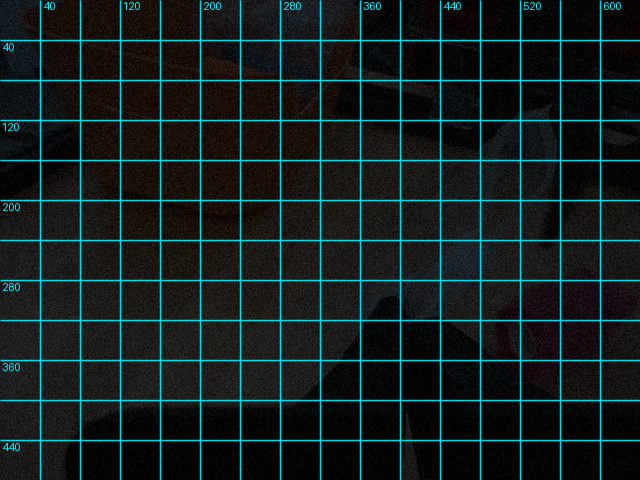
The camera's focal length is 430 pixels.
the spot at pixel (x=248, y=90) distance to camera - 26.5 cm
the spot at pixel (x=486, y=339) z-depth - 27.7 cm
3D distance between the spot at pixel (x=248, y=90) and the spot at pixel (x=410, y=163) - 23.0 cm
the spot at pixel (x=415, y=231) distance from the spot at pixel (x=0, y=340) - 28.3 cm
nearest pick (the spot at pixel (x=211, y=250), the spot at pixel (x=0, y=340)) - the spot at pixel (x=0, y=340)
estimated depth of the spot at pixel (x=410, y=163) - 44.9 cm
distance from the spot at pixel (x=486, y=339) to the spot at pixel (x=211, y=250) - 20.1 cm
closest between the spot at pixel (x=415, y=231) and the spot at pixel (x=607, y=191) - the spot at pixel (x=415, y=231)
